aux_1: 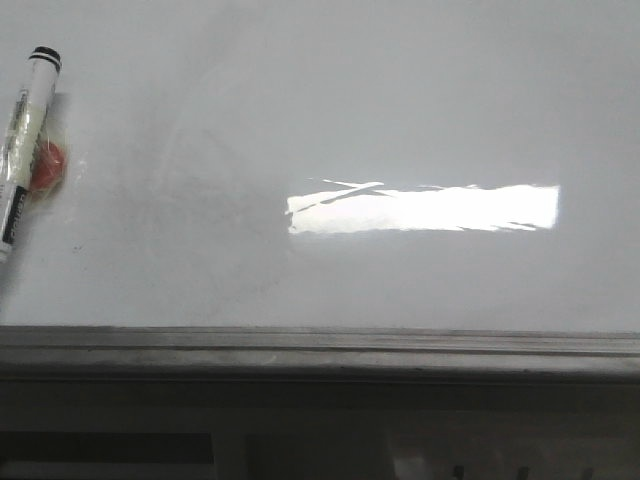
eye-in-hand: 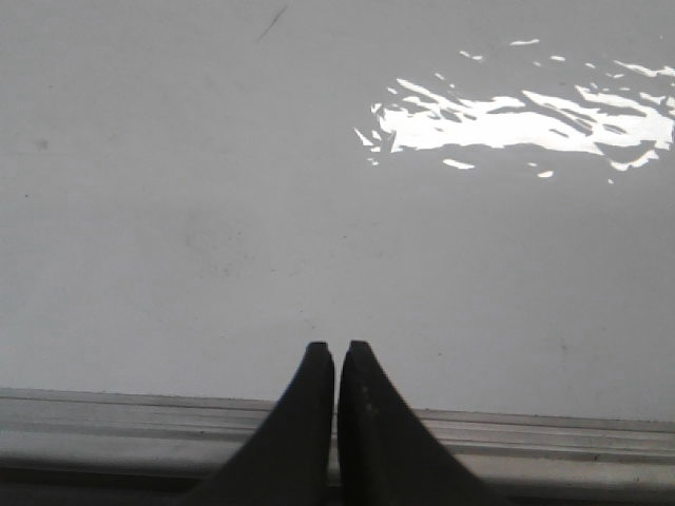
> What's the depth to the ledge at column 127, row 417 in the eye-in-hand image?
The camera depth at the ledge at column 127, row 417 in the eye-in-hand image is 15.1 centimeters.
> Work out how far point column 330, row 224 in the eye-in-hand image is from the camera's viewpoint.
Point column 330, row 224 in the eye-in-hand image is at a depth of 16.1 centimeters.
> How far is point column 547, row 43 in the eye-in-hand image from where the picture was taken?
Point column 547, row 43 in the eye-in-hand image appears at a camera distance of 17.3 centimeters.
